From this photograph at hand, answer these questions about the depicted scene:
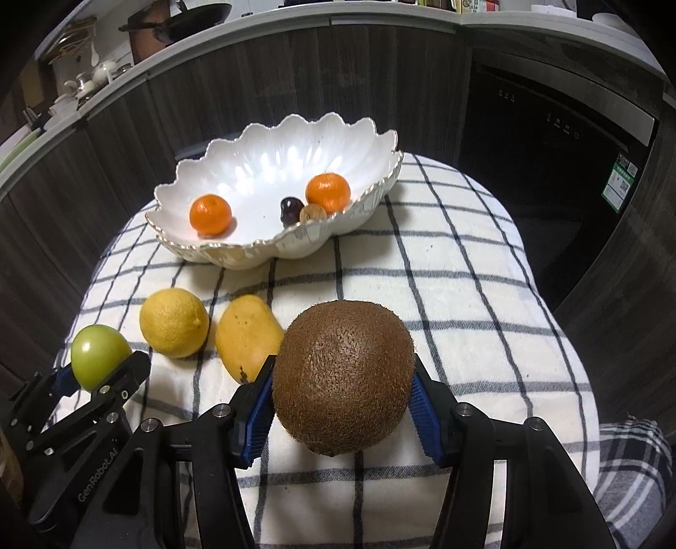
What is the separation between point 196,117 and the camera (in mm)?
598

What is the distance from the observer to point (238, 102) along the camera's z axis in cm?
59.0

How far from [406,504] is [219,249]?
20.3 centimetres

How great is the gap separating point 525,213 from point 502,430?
23.23 inches

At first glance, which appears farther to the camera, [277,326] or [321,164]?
[321,164]

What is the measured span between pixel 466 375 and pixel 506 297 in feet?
0.278

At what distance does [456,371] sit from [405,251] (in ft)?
0.390

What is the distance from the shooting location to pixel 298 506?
0.116 meters

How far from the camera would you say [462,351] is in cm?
17.2

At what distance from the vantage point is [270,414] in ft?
0.289

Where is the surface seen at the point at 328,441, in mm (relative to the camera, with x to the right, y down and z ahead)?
(-5, 51, 77)

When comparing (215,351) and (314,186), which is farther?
(314,186)

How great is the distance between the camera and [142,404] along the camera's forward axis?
15.5cm

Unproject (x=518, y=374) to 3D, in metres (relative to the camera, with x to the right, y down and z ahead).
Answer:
(0.131, 0.062, 0.154)

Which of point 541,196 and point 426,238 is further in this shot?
point 541,196

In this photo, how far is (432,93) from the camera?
1.921 feet

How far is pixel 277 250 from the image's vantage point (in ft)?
0.595
